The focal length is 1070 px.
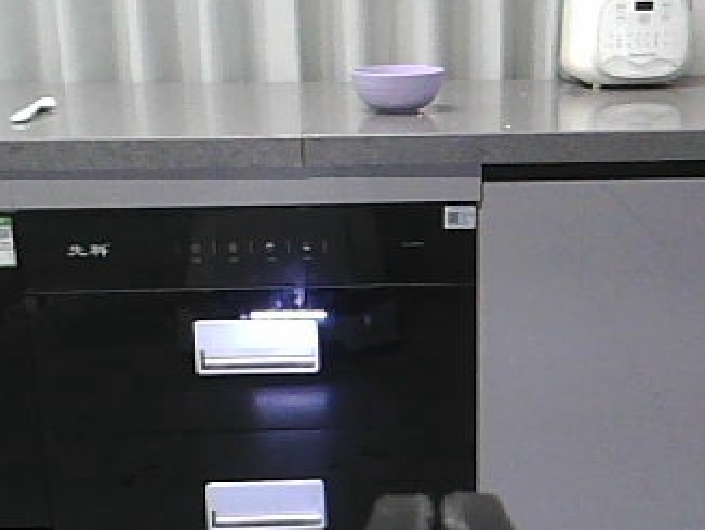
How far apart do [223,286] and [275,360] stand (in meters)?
0.126

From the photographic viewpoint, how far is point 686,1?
168.1 cm

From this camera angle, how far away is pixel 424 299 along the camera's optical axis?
1.399 meters

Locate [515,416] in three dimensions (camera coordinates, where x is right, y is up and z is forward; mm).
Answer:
(222, -206, 1440)

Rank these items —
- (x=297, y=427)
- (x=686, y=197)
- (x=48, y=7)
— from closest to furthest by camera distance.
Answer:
(x=686, y=197) < (x=297, y=427) < (x=48, y=7)

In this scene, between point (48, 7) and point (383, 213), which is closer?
point (383, 213)

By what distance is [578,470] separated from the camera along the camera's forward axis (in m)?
1.460

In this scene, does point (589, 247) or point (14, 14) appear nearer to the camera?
point (589, 247)

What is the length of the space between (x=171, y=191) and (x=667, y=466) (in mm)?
760

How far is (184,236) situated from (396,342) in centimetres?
30.5

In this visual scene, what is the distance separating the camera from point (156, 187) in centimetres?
135.0

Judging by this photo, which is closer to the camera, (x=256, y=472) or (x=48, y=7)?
(x=256, y=472)

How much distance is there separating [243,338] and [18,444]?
339 millimetres

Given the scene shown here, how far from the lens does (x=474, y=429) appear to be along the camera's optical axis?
4.756ft

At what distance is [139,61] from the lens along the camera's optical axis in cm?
194.2

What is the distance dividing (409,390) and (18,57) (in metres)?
1.000

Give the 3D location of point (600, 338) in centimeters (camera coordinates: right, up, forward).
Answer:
(32.9, -9.8, 140.0)

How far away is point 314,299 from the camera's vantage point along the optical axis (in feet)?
4.616

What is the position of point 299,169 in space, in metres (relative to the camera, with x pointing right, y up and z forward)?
(-0.064, 0.118, 1.347)

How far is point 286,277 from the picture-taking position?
140.0cm

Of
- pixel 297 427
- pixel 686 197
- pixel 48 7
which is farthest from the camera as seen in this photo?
pixel 48 7

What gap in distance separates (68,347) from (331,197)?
0.392 metres

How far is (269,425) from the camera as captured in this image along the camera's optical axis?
4.793 feet
